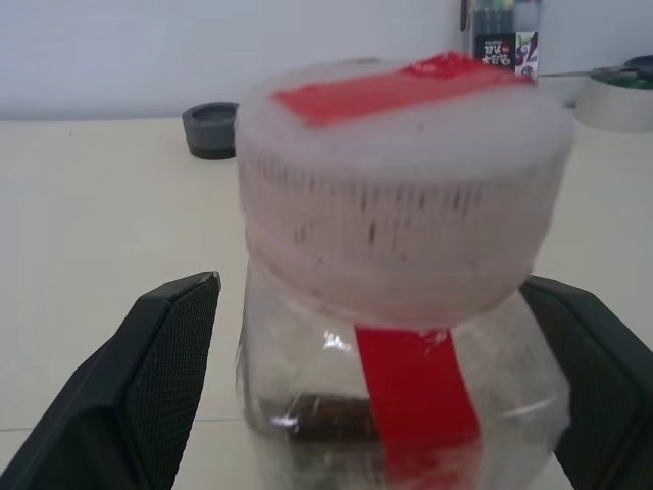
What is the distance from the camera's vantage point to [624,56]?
0.459 m

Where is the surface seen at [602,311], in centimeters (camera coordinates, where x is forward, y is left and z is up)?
(7.4, -5.1, -1.2)

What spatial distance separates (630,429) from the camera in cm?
6.1

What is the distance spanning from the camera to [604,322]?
0.071 metres

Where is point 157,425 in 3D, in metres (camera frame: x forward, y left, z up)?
(0.065, 0.028, -0.029)

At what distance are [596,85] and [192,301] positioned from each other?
20.44 inches

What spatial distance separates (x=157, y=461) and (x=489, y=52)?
448 mm

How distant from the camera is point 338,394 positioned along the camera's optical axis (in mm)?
101

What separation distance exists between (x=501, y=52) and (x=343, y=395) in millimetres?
417

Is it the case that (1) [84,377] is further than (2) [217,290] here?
No

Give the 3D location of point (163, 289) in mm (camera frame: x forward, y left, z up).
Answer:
(84, 34, -9)

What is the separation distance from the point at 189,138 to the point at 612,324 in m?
0.383

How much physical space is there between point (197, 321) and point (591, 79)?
1.724 feet

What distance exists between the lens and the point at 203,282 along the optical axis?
0.092m

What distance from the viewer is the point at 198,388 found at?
85mm

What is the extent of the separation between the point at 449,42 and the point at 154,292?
1.551ft

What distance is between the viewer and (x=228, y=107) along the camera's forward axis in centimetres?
40.3

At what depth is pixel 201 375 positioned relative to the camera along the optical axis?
0.287ft

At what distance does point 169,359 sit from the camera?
0.071 meters
